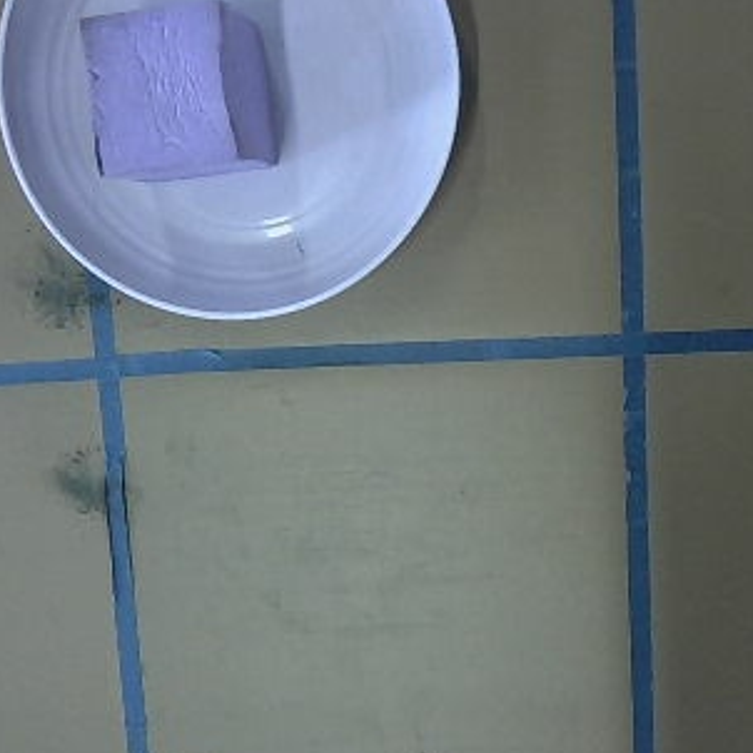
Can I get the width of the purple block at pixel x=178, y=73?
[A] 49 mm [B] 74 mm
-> [B]
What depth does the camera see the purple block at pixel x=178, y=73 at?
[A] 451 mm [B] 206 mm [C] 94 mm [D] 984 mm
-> [A]
